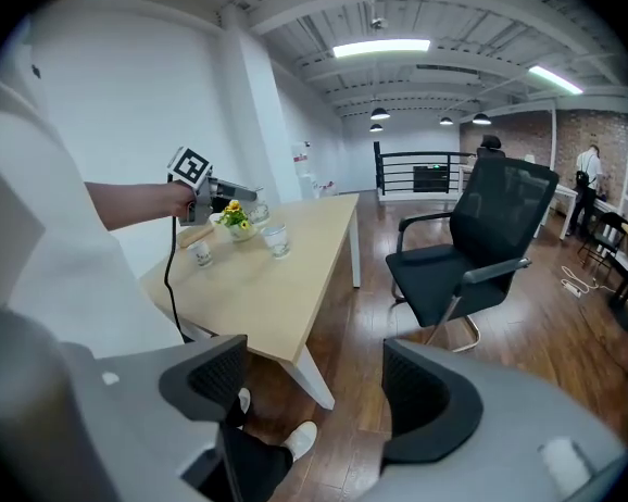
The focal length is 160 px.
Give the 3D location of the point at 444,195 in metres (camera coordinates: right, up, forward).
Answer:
(2.617, 1.153, 2.715)

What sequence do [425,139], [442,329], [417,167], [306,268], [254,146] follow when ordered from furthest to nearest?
[425,139], [417,167], [254,146], [442,329], [306,268]

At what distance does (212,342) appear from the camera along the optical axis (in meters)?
0.065

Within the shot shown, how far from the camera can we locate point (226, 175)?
1.215 m

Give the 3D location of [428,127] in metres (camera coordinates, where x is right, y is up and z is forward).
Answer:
(3.737, 4.097, 4.050)

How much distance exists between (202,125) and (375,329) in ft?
6.309

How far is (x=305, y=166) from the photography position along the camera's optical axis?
6.931 ft

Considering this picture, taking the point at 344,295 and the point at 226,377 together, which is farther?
the point at 344,295

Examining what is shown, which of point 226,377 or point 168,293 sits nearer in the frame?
point 226,377

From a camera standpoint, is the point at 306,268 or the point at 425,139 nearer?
the point at 306,268

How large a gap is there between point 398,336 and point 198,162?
118.7 cm

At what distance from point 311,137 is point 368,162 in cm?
312.5

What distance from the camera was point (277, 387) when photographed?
743mm

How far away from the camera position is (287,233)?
2.107 feet

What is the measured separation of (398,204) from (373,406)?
10.349 ft

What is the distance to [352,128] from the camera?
194.39 inches

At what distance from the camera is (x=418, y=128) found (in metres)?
4.184

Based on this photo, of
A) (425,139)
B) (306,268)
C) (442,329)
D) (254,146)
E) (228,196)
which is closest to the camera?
(228,196)

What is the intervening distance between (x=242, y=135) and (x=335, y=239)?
1.466 metres

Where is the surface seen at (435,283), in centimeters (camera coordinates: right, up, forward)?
(54.4, -13.8, 63.0)

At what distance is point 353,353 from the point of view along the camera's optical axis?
0.848 m

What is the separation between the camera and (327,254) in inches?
17.27

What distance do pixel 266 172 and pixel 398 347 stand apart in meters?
1.637
